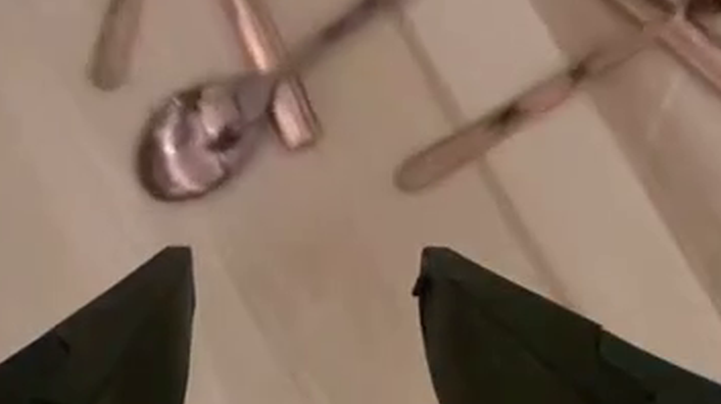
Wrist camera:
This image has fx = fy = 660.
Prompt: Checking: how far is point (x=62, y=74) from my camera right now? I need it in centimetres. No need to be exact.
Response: That's 23 centimetres.

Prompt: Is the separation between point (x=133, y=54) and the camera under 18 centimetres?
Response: nope

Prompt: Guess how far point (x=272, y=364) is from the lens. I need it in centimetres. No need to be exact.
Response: Its depth is about 24 centimetres.

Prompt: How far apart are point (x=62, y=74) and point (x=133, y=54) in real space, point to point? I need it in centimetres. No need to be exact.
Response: Roughly 3 centimetres in a straight line.

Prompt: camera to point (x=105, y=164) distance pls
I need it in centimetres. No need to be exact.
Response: The camera is 23 centimetres from point (x=105, y=164).

